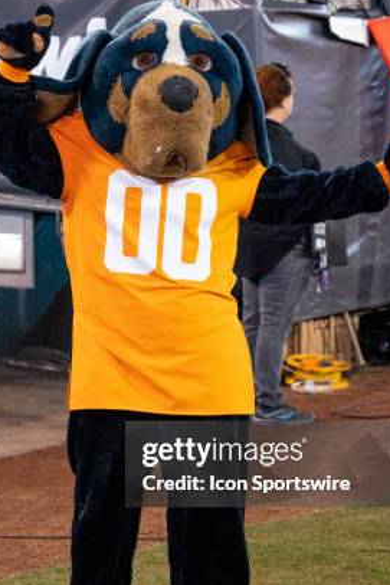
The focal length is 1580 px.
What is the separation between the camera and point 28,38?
165 inches

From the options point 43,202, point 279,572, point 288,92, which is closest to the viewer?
point 279,572

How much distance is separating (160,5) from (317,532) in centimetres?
268

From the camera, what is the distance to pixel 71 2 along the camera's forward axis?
9.90 m

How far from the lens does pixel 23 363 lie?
10781mm

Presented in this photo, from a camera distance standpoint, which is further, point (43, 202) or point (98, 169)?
point (43, 202)

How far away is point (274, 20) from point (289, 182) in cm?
574

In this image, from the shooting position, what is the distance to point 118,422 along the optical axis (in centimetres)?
436

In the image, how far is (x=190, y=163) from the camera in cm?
433

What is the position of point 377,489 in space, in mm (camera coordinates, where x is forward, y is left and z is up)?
(7215, -836, -899)

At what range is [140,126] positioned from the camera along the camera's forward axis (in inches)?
169

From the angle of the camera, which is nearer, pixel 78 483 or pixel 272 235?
pixel 78 483

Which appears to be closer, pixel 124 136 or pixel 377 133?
pixel 124 136

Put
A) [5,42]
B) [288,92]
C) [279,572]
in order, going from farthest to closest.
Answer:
1. [288,92]
2. [279,572]
3. [5,42]

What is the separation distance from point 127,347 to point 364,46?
6749mm

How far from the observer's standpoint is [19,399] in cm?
973

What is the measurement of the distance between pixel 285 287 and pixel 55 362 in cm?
249

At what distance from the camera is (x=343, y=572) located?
19.0ft

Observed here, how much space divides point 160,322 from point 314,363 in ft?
20.0

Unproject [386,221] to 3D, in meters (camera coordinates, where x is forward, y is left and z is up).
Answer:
(11.10, -1.34, 0.50)

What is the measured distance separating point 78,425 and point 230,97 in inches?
40.1

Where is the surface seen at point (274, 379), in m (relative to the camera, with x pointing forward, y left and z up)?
(8.81, -0.44, -0.49)

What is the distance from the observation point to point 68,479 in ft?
24.9
